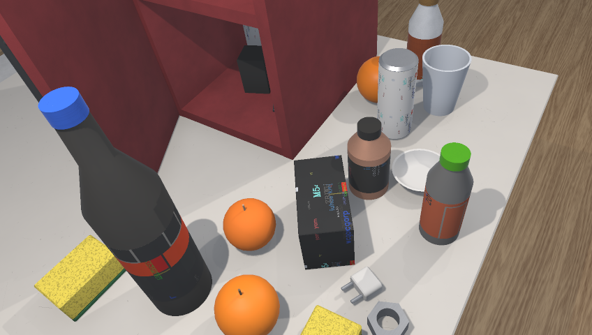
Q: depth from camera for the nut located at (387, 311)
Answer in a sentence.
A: The nut located at (387, 311) has a depth from the camera of 483 millimeters.
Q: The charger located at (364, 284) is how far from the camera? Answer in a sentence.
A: The camera's distance to the charger located at (364, 284) comes out to 502 millimeters.
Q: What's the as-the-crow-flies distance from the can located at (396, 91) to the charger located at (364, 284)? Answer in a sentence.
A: Going straight from the can located at (396, 91) to the charger located at (364, 284) covers 267 millimeters.
